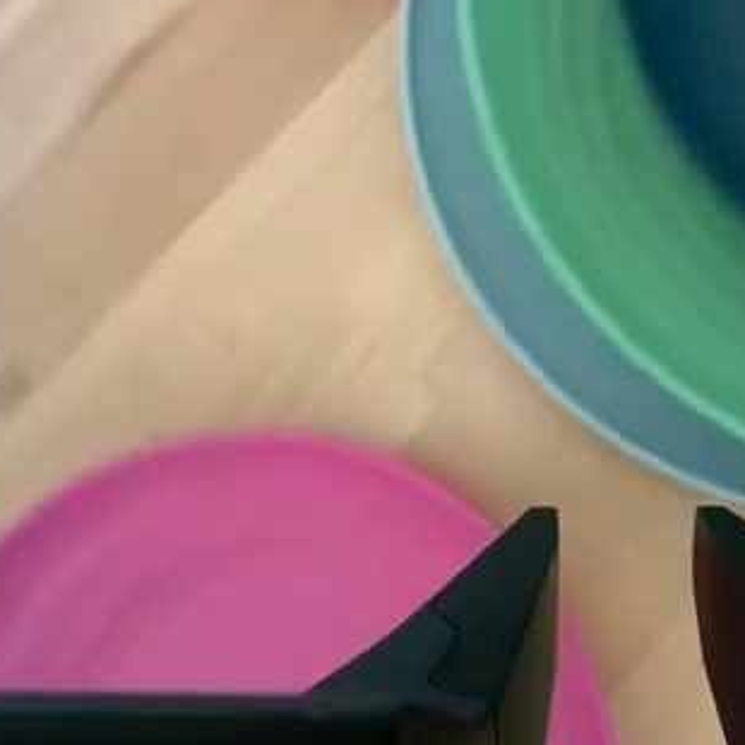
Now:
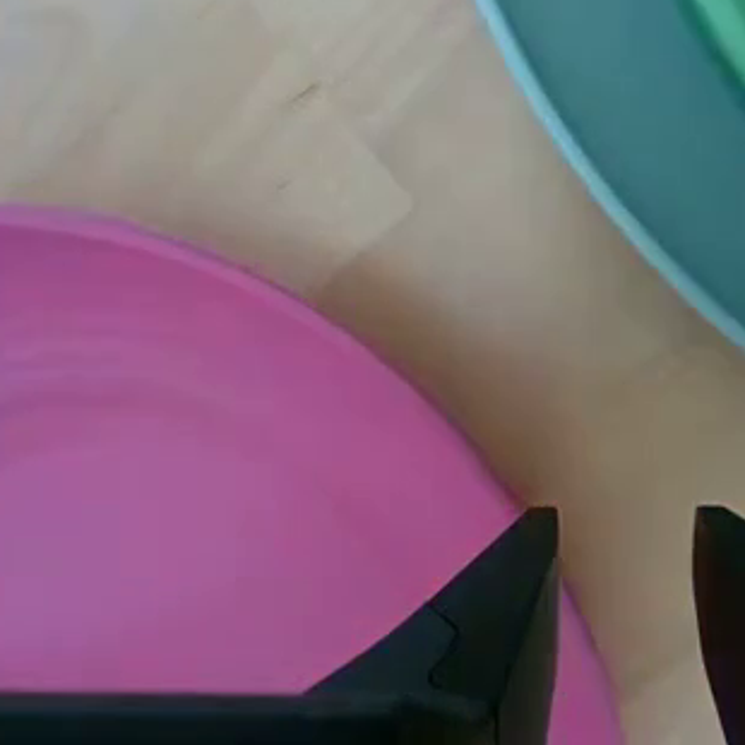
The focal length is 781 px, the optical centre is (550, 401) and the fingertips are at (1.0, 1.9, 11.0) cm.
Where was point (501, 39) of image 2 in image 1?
[481, 312]
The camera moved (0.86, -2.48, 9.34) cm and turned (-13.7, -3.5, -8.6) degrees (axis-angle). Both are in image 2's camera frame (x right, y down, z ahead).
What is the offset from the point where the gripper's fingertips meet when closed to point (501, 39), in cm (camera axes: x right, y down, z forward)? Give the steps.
Same point in image 1: (481, 312)
Lens distortion: small
Corrected for the turn = (481, 312) rotated by (13.7, 3.5, 8.6) degrees = (556, 108)
Disparity in y = 108 − 39 = 69 px
Pixels from centre = 108 − 401 = -293 px
Depth = (focal length × move down − pixels from centre × move ahead) / disparity = (781 × (-2.48) − (-293) × 9.34) / 69 = (-1936.88 − (-2736.62)) / 69 = 799.74 / 69 = 11.6 cm
Right of the camera = (x − centre x) × depth / focal length = (501 − 550) × 11.6 / 781 = -0.7 cm
Down from the camera = (y − centre y) × depth / focal length = (39 − 401) × 11.6 / 781 = -5.4 cm
From the fingertips = (right, down, depth) − fingertips = (-0.7, -5.4, 11.6) − (1.0, 1.9, 11.0) = (-1.7, -7.3, 0.6) cm
Between the fingers? no
